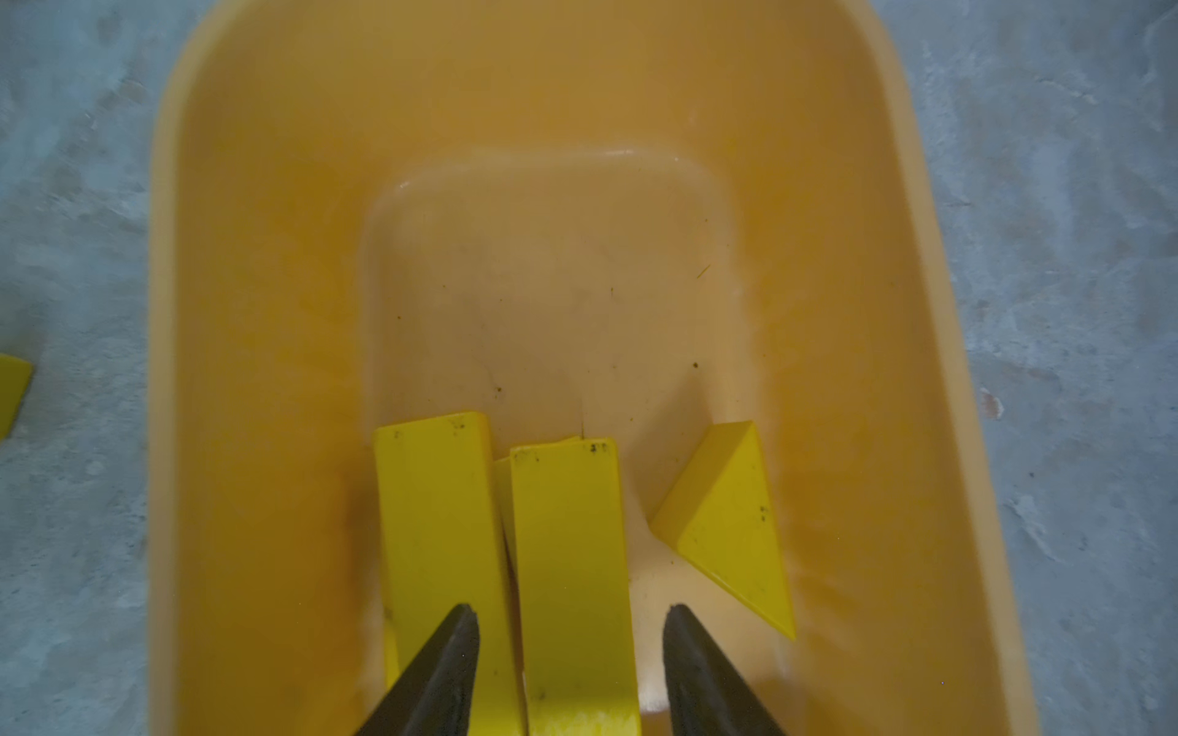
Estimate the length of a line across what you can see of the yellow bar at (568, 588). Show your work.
True size ≈ 2.6 cm
Edges: (518, 593), (628, 584)
Size in the image = sqrt((628 - 518)^2 + (593 - 584)^2) = 110 px
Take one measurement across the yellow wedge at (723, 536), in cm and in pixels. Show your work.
True size ≈ 3.1 cm
Edges: (670, 547), (776, 527)
Size in the image = sqrt((776 - 670)^2 + (547 - 527)^2) = 108 px
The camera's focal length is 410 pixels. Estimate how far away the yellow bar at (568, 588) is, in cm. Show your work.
Depth = focal length * true size / size in the image = 410 * 2.6 / 110 = 9.7 cm
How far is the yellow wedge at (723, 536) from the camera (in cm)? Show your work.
Depth = focal length * true size / size in the image = 410 * 3.1 / 108 = 11.8 cm
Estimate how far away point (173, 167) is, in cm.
8.2
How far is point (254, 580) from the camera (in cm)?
9.3
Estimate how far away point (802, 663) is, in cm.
12.7
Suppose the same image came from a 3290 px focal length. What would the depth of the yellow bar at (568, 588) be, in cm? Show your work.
Depth = focal length * true size / size in the image = 3290 * 2.6 / 110 = 77.8 cm
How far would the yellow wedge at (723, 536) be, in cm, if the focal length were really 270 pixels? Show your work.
Depth = focal length * true size / size in the image = 270 * 3.1 / 108 = 7.8 cm
